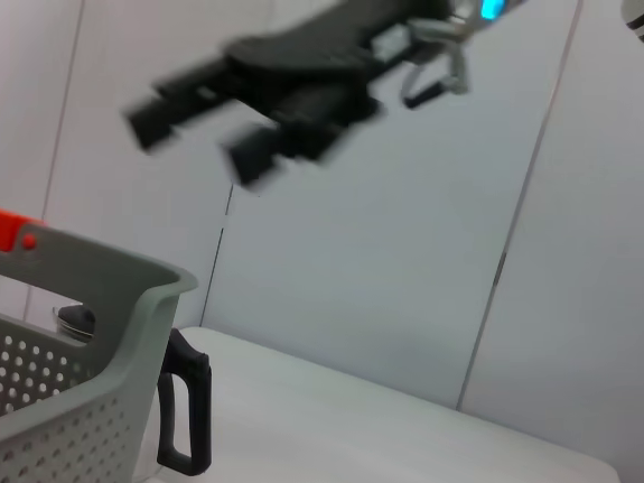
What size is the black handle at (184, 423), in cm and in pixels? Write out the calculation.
Real size ≈ 10.4 cm
Opposite edges: (184, 340), (184, 474)
Size in the image = 474 − 340 = 134 px
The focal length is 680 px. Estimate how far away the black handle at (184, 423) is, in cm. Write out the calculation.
Distance from the camera = focal length × real size ÷ size in the image = 680 × 10.4 ÷ 134 = 52.8 cm
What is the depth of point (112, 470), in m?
0.337
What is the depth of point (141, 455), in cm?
56.2
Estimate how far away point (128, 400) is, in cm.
32.8
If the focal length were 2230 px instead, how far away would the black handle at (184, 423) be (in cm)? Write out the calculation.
Distance from the camera = focal length × real size ÷ size in the image = 2230 × 10.4 ÷ 134 = 173.1 cm
